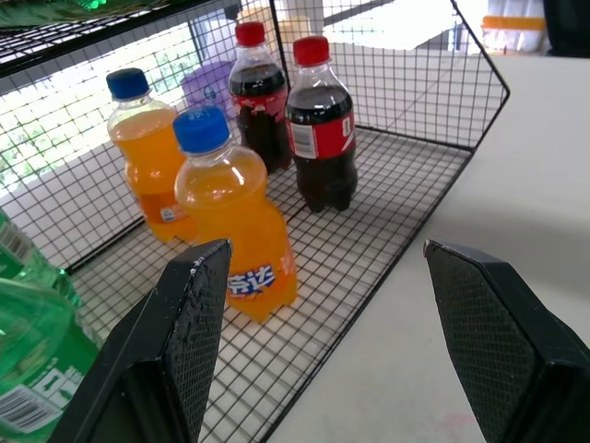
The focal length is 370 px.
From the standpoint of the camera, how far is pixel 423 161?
1.304 ft

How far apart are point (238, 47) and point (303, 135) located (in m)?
0.11

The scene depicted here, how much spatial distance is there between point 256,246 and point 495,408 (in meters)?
0.17

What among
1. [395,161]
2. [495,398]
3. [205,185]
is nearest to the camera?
[495,398]

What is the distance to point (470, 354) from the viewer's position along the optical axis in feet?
0.26

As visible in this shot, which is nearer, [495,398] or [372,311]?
[495,398]

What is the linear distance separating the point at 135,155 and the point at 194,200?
11.5 cm

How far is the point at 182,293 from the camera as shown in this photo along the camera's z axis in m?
0.07

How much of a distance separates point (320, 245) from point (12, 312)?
22.7cm

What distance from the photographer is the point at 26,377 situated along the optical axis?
15.1 centimetres

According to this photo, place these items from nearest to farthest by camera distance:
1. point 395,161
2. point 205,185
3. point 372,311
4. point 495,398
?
point 495,398 → point 205,185 → point 372,311 → point 395,161

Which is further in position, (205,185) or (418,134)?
(418,134)

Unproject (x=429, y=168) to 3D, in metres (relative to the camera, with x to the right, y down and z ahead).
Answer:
(0.142, -0.058, 0.388)

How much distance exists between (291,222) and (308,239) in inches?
1.15

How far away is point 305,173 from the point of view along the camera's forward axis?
12.88 inches

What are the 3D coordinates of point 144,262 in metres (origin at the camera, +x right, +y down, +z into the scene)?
(-0.142, 0.038, 0.341)

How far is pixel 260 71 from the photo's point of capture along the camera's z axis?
0.34 metres

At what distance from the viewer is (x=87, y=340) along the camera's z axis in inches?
7.16

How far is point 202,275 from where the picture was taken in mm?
78

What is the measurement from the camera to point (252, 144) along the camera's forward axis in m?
0.38

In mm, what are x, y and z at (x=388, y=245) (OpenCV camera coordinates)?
(80, 19, 315)

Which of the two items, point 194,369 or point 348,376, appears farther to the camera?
point 348,376

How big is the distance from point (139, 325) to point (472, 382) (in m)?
0.07
